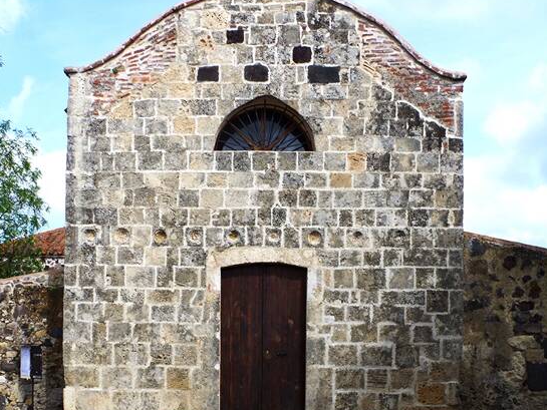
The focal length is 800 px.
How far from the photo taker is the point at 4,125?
630 inches

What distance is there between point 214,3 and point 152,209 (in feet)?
9.32

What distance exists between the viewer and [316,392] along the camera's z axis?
32.8 feet

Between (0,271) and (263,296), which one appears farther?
(0,271)

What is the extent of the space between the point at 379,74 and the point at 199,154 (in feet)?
8.49

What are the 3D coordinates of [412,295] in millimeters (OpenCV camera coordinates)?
(1769, 1154, 10189)

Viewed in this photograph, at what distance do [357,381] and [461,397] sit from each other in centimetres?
189

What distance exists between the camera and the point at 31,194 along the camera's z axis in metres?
16.0

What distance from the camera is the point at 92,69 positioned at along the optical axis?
1045 centimetres

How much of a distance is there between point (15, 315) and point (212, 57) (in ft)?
14.8

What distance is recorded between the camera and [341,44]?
1050cm

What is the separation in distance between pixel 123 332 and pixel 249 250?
1.90 meters

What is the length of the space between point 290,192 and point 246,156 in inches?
29.0

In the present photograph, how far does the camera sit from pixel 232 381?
1014cm

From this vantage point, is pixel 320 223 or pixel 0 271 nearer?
pixel 320 223

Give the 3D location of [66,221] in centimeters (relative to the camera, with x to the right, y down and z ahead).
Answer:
(-266, 21, 1022)

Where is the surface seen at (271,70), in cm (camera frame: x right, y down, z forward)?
(-3, -176, 1044)

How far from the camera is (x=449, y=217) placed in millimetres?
10317

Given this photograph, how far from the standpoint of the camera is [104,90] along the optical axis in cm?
1043

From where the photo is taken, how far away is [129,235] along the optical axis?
10211mm

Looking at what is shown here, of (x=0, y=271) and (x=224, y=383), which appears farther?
(x=0, y=271)
